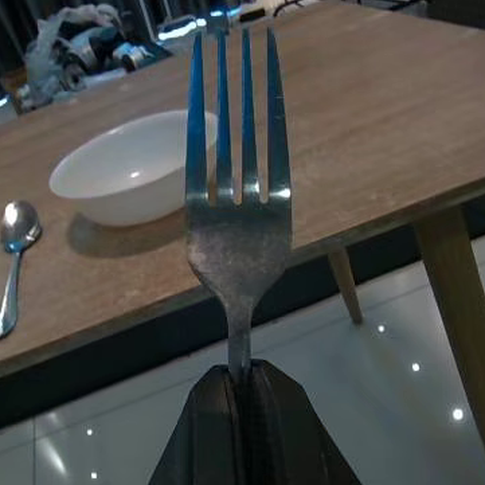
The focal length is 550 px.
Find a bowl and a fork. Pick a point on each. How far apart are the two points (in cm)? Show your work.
Bowl: pixel (110, 172), depth ≈ 47.2 cm
Fork: pixel (238, 243), depth ≈ 11.8 cm
Difference across the image ≈ 12.5 cm
Depth difference = 47.2 - 11.8 = 35.4 cm
Distance = √(difference across the image² + depth difference²) = √(12.5² + 35.4²) = 37.5 cm
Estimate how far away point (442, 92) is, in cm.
43.4
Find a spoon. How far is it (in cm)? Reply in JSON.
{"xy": [20, 223], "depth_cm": 46.8}
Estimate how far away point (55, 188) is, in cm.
43.2
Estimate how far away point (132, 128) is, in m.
0.469
